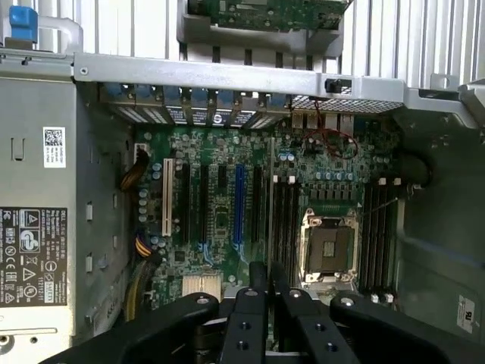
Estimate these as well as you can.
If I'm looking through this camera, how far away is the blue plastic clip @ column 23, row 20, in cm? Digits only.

18.5

